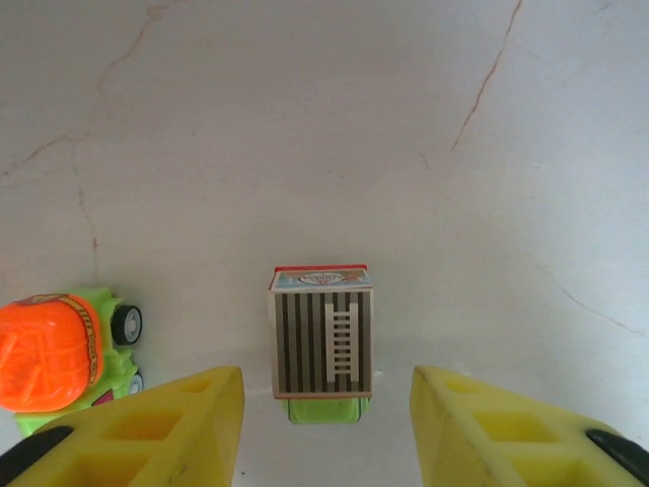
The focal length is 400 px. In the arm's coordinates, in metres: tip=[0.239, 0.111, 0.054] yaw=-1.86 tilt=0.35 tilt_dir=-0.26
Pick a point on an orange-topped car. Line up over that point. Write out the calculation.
Orange-topped car: pixel (59, 350)
Where the gripper would land: (328, 376)
Error right in the image ≈ -0.069 m
Error up in the image ≈ 0.005 m
Image right, in the arm's axes = (cos(yaw), sin(yaw)) = (cos(-1.86), sin(-1.86)) = (-0.285, -0.958)
Image up, in the arm's axes = (-sin(yaw), cos(yaw)) = (0.958, -0.285)
Move = error right × image right + error up × image up = -0.069 × (-0.285, -0.958) + 0.005 × (0.958, -0.285) = (0.024, 0.065) m
Goal = tip + move = (0.239, 0.111) + (0.024, 0.065) = (0.263, 0.176) m
Length of the move = √(0.024² + 0.065²) = 0.069 m
Lined up to begin with (within 0.02 m)? 0.069 ≥ 0.02, so no
